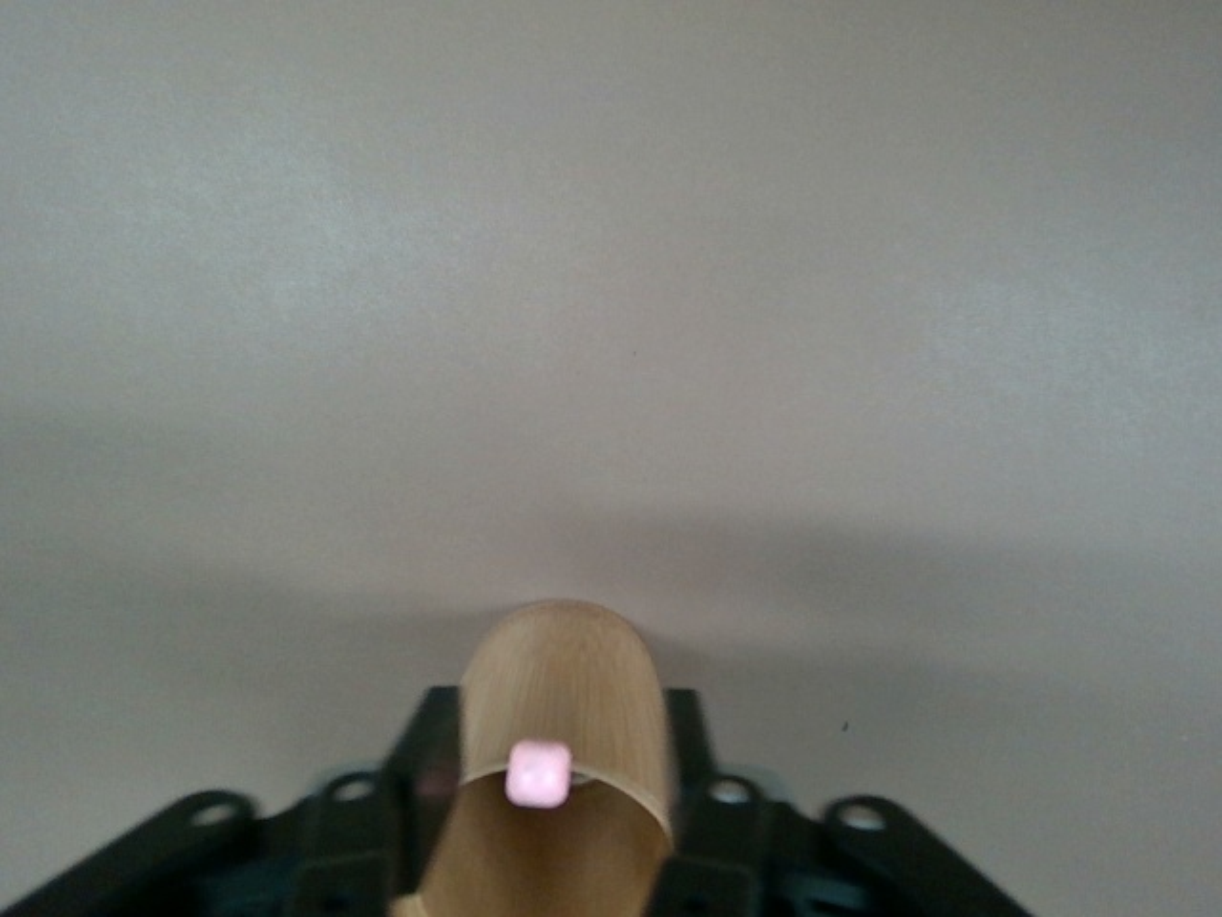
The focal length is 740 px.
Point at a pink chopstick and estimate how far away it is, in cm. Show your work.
Location: (539, 774)
Opposite edges: (507, 772), (571, 777)
Apparent size = √((571 − 507)² + (777 − 772)²) = 64 px
Real size ≈ 1.4 cm
Distance from the camera = focal length × real size / apparent size = 740 × 1.4 / 64 = 16.2 cm
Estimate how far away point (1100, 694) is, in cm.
29.8
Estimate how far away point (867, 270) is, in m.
0.28
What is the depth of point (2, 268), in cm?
26.7
